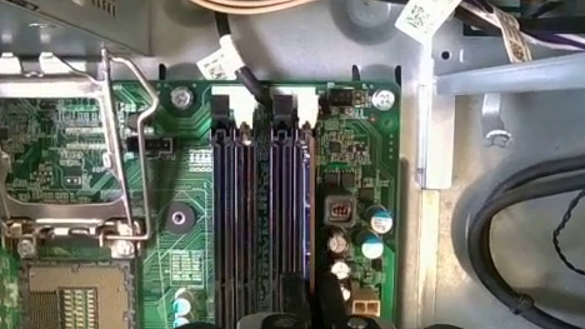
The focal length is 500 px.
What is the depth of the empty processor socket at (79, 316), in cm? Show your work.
Physical span ≈ 4.0 cm
Edges: (23, 316), (131, 316)
Apparent span = 131 − 23 = 108 px
Distance = focal length × physical span ÷ apparent span = 500 × 4.0 ÷ 108 = 18.5 cm
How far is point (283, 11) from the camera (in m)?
0.182
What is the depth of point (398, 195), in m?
0.182
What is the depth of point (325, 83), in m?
0.176
